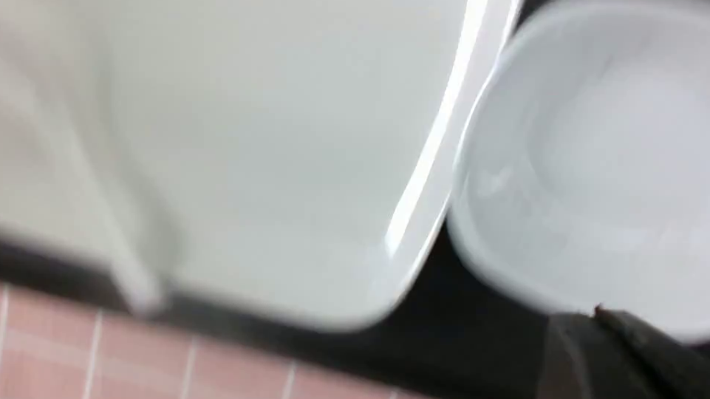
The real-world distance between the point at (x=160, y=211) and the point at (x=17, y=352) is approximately four inches.
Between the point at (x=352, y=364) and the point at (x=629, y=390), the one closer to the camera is the point at (x=629, y=390).
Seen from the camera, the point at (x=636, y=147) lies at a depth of ten inches.
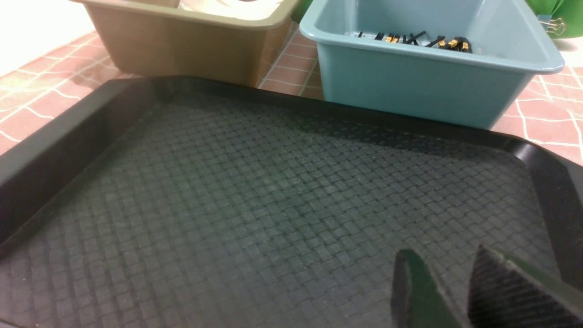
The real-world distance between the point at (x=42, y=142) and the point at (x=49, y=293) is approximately five inches.
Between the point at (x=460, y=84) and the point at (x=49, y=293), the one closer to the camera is the point at (x=49, y=293).
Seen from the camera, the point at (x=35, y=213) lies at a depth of twelve inches.
